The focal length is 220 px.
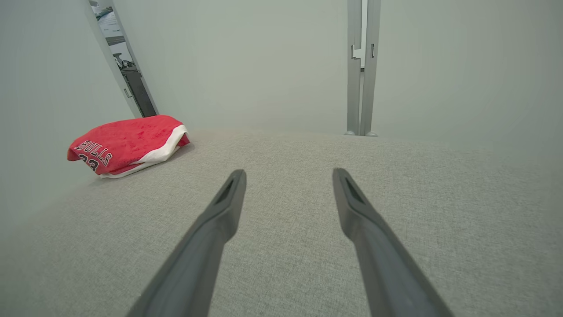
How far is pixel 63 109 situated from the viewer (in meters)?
0.683

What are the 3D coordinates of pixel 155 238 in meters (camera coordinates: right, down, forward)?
(-0.158, 0.101, 0.269)

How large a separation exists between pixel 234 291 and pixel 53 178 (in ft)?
2.821

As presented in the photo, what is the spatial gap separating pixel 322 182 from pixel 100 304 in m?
0.285

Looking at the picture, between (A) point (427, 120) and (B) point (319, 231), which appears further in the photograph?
(A) point (427, 120)

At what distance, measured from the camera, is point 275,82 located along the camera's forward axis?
2.509ft

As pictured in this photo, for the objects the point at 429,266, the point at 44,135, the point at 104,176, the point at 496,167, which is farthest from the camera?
the point at 44,135

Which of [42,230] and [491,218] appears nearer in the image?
[491,218]

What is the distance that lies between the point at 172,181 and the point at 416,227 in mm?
356

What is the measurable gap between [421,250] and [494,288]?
0.184ft

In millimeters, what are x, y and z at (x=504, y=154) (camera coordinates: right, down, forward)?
(334, -5, 314)

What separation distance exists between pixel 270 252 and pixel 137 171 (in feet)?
1.135

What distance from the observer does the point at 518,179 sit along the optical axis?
0.859ft

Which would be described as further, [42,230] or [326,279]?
[42,230]

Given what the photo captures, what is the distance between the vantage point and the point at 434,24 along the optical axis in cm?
50.8

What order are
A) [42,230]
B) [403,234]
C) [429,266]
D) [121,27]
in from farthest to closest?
[121,27] → [42,230] → [403,234] → [429,266]

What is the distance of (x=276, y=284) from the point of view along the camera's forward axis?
0.197 metres

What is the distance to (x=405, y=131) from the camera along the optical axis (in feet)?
2.172

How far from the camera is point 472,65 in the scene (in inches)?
20.23

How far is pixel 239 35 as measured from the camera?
2.406ft

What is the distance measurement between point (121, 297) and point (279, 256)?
0.169 metres

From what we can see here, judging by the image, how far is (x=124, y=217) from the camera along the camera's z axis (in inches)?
12.27

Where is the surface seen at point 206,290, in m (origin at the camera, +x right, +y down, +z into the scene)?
(-0.022, 0.039, 0.063)
